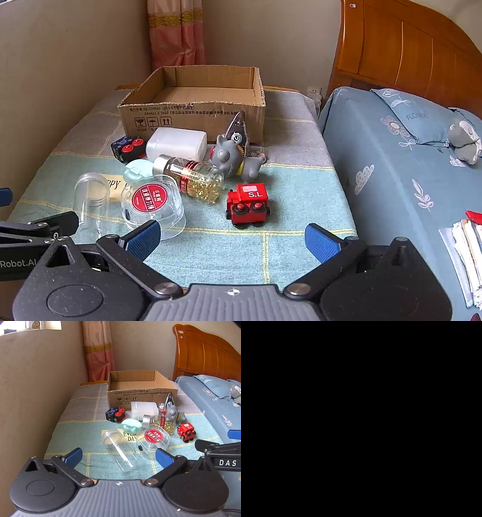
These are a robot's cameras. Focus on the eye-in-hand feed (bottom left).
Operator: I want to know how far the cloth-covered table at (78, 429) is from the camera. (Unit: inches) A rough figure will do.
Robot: It's about 13 in away.
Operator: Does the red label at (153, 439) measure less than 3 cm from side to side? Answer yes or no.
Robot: no
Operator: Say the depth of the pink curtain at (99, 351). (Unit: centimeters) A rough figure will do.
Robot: It's 74 cm away.
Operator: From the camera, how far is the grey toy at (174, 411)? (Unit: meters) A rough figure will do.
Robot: Close to 0.30 m.
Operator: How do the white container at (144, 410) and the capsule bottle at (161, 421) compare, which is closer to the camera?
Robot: Going with the capsule bottle.
